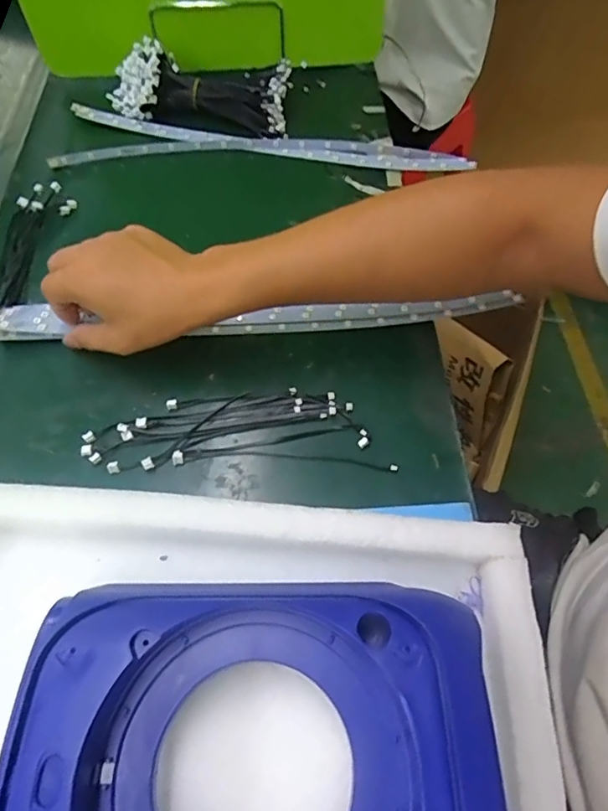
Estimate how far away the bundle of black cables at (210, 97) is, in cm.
57.5
